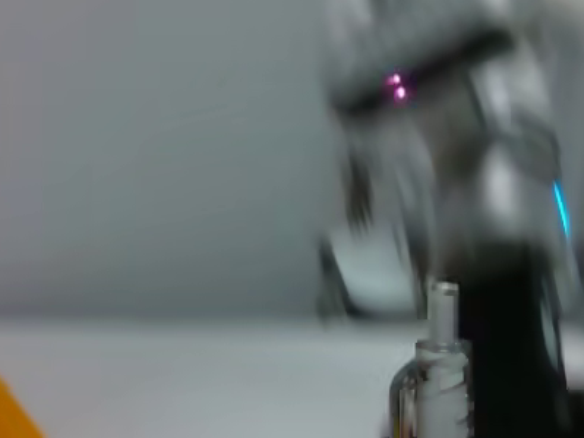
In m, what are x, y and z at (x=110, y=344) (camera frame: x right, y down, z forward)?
(-0.146, 0.101, 0.706)

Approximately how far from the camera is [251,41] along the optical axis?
2.497 feet

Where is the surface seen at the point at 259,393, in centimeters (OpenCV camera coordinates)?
(-2.3, 12.7, 64.5)

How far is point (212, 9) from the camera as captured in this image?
74.3 cm

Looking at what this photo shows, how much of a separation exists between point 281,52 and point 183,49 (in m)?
0.085

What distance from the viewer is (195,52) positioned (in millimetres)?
752

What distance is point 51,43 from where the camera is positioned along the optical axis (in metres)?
0.722

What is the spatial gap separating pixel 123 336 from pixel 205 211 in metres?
0.147

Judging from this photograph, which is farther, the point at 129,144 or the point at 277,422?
the point at 129,144

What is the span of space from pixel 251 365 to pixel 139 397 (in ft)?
0.303

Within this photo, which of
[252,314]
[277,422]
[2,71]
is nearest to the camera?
[277,422]

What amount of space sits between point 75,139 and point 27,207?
0.248ft

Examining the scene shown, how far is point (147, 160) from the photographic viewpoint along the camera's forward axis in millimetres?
777

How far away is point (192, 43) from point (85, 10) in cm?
9.2

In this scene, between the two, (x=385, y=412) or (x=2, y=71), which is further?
(x=2, y=71)

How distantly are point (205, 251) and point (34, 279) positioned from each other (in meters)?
0.158

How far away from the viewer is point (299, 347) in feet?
2.324

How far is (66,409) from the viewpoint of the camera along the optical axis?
2.029 feet

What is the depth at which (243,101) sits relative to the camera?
2.557 ft

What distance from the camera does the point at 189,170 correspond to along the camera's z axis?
0.790m

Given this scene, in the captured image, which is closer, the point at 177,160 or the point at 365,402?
the point at 365,402

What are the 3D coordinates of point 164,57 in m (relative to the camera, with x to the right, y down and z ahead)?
(-0.107, -0.136, 0.748)

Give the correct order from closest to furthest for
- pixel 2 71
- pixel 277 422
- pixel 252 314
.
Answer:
pixel 277 422
pixel 2 71
pixel 252 314
